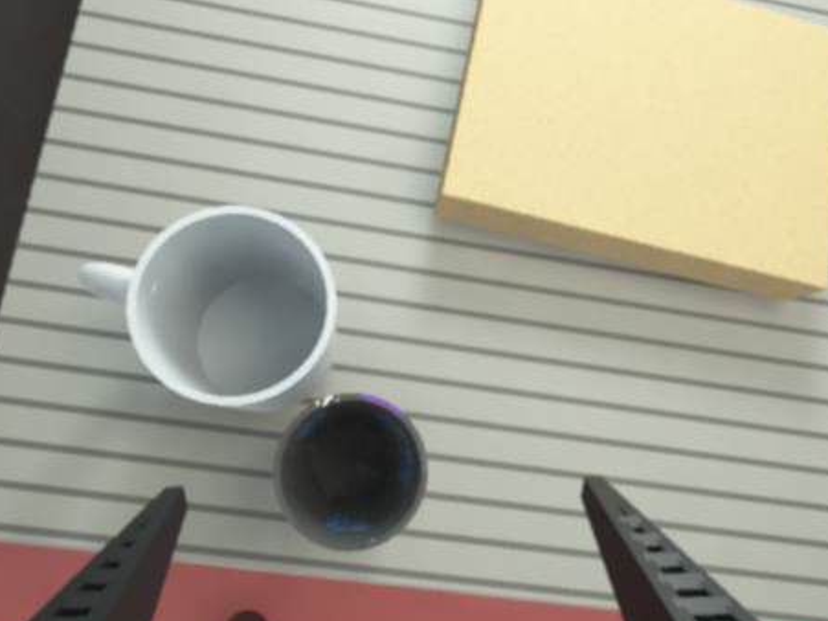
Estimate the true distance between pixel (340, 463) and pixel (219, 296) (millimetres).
113
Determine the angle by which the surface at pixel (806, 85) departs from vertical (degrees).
90
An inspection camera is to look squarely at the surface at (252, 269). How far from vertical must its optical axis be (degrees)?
89
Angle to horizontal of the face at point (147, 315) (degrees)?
90
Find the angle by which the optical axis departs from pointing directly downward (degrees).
14
